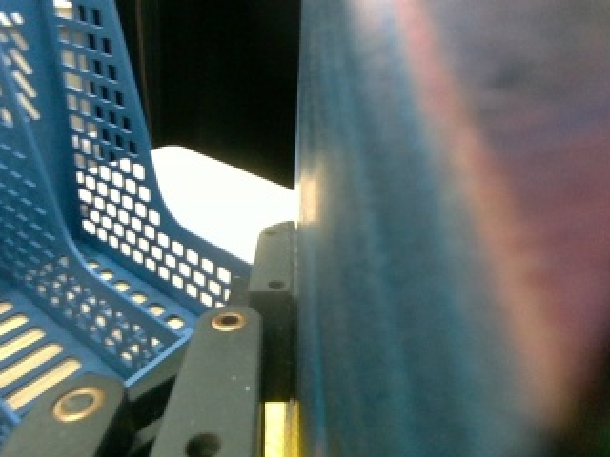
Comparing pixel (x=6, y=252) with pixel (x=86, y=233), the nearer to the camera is pixel (x=6, y=252).
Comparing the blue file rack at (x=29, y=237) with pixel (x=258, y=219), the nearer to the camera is the blue file rack at (x=29, y=237).
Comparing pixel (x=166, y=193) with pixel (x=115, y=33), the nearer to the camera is pixel (x=115, y=33).
